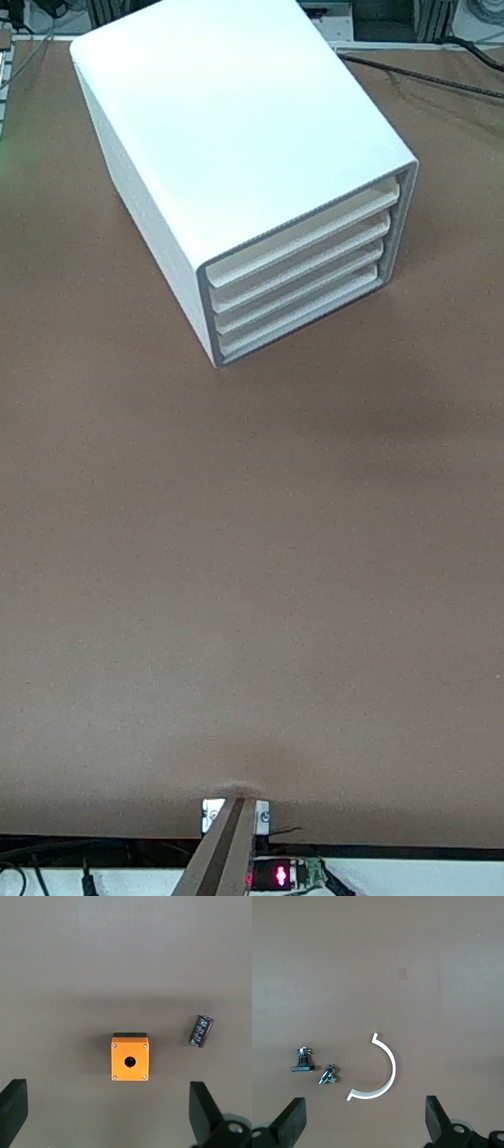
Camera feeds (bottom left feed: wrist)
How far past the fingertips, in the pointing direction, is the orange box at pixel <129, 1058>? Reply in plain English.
Along where the gripper points, the separation between its tips and the orange box at pixel <129, 1058> is 36.6 cm.
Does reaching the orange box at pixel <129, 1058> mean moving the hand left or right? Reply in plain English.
In the photo, the orange box at pixel <129, 1058> is found to the right of the gripper.
